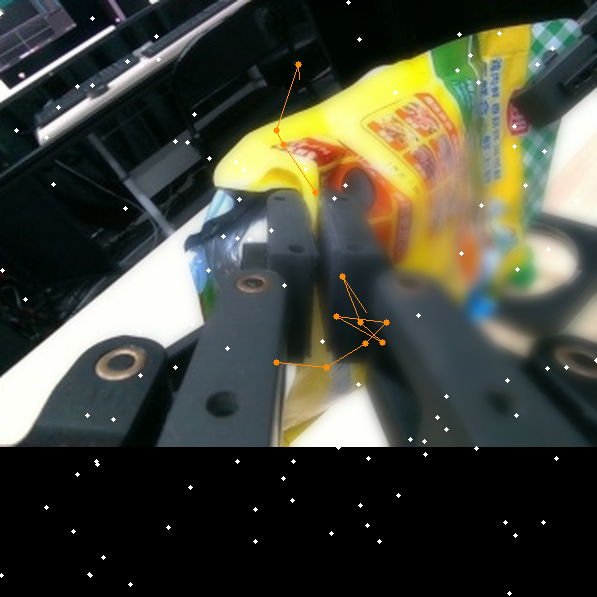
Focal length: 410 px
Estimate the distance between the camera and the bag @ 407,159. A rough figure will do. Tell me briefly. Roughly 139 millimeters from the viewpoint.
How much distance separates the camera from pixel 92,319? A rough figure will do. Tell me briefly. 536 millimeters, roughly.
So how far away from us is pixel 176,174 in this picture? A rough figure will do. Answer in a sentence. The depth is 1773 millimeters.
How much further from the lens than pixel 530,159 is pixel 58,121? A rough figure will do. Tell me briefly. Looks like 1052 millimeters.
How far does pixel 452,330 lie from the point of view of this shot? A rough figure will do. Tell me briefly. Looks like 62 millimeters.
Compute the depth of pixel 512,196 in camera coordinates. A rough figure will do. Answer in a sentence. Pixel 512,196 sits about 213 millimeters away.
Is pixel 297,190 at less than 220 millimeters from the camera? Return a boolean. true
